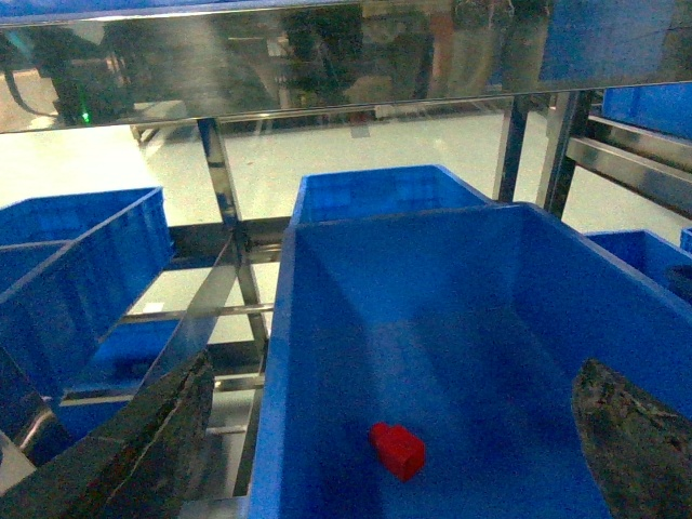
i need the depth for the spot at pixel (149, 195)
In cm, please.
93.5
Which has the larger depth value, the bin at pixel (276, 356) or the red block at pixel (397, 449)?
red block
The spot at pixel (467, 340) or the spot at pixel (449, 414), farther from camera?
spot at pixel (467, 340)
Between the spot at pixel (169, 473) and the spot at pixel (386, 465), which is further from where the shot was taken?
spot at pixel (386, 465)
